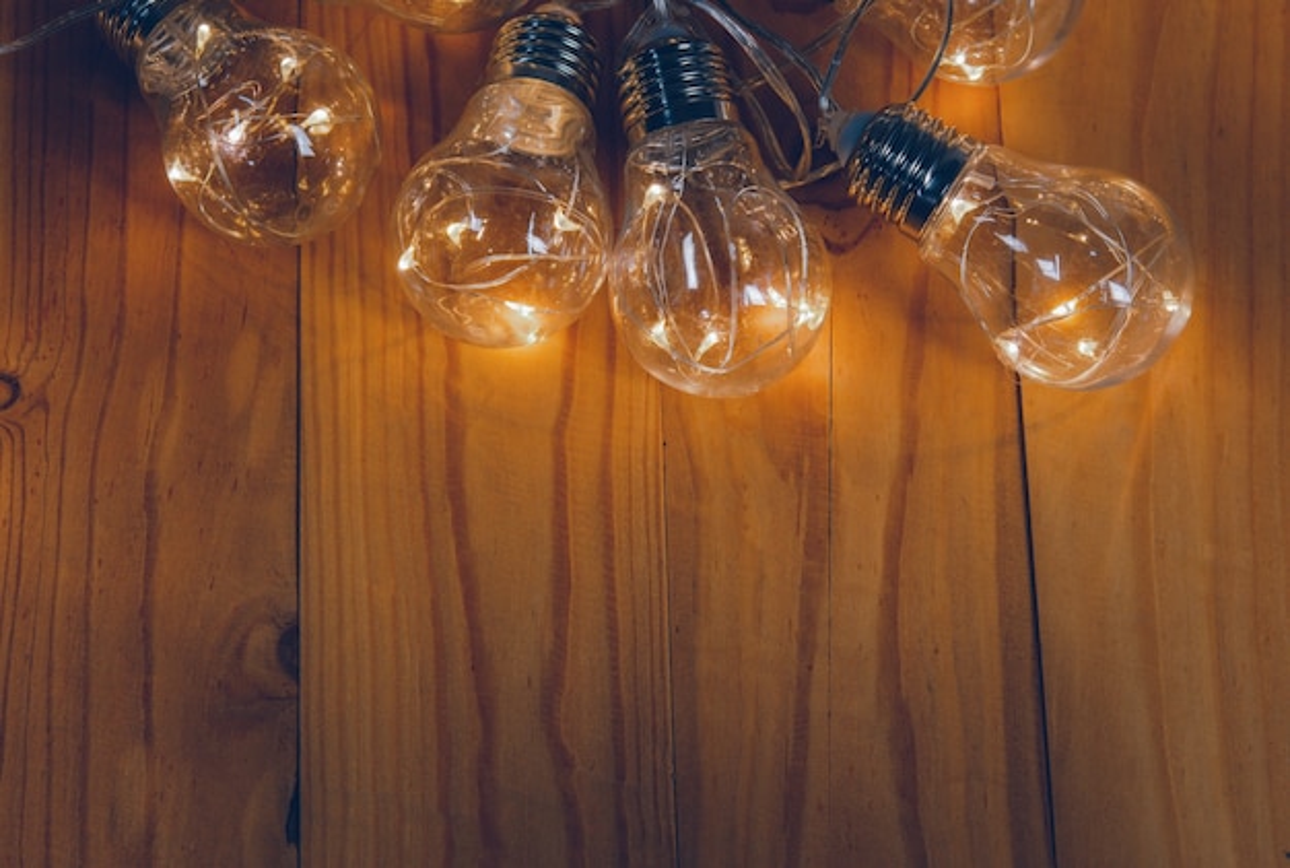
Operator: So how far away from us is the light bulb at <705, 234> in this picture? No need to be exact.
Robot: 48cm
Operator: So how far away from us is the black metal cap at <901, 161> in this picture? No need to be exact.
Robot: 50cm
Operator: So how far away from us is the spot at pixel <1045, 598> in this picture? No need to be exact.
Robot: 52cm
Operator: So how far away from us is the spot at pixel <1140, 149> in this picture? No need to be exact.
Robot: 55cm
